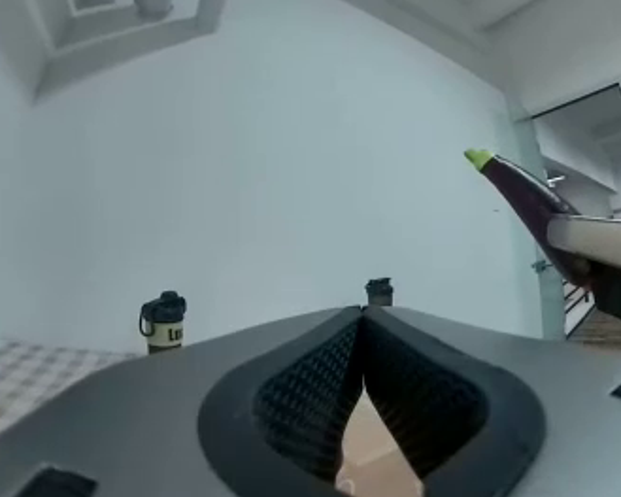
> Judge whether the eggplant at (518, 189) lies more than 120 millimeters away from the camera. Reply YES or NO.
YES.
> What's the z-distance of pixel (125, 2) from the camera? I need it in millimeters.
731 millimeters.
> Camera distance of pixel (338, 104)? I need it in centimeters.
113.8 centimeters.
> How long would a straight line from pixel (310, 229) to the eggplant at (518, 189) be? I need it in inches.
35.6 inches.
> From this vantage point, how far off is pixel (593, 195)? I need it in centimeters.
247.4 centimeters.
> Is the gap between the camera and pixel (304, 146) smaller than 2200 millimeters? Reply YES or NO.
YES.
